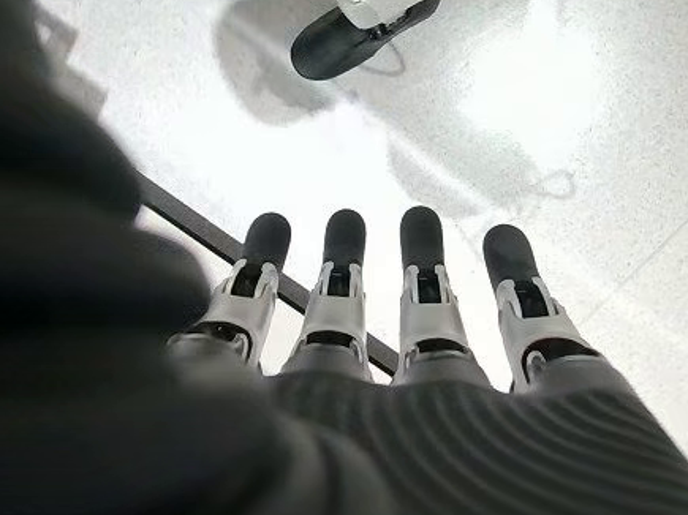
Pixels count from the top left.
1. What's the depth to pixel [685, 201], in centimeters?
Approx. 54.5 cm
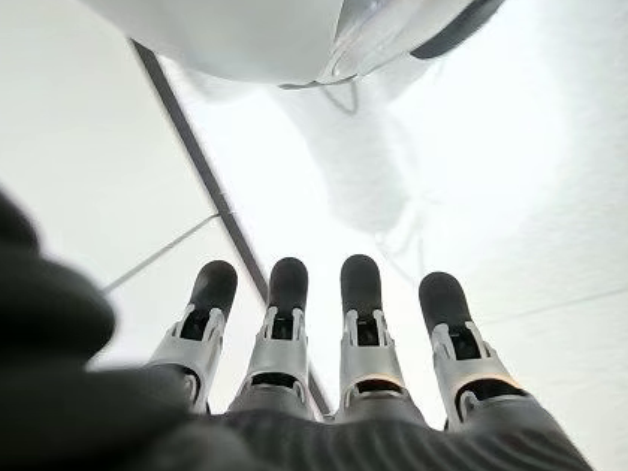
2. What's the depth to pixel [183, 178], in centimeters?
Approx. 50.3 cm
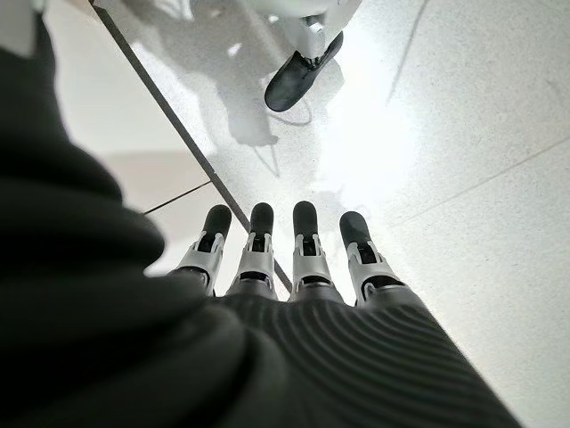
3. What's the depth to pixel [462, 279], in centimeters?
Approx. 56.6 cm
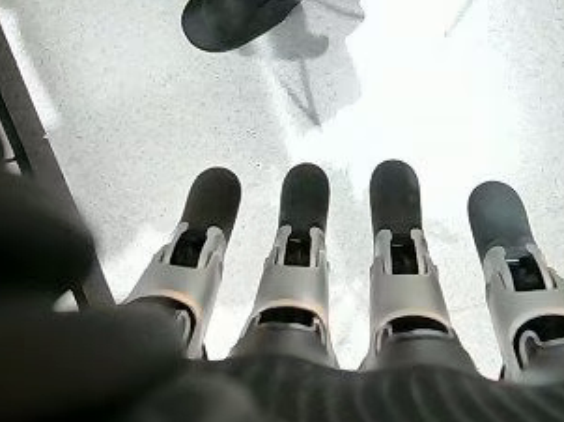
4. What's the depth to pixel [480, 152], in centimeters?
Approx. 54.0 cm
